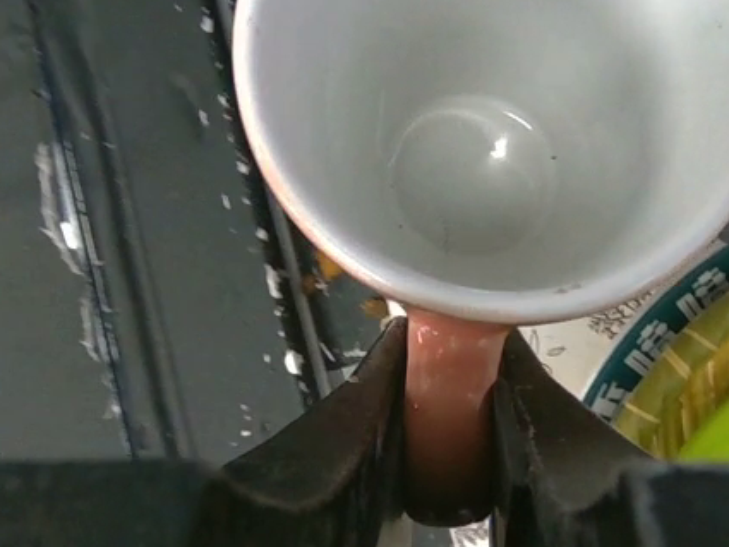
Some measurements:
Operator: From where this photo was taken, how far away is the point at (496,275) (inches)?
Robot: 4.8 in.
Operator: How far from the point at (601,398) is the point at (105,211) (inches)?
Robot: 6.7 in.
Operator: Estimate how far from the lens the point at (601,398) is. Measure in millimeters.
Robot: 175 mm.
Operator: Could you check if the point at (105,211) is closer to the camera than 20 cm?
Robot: Nope.
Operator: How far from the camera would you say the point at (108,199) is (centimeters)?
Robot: 25.4 cm.
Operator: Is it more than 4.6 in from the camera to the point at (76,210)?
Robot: Yep.
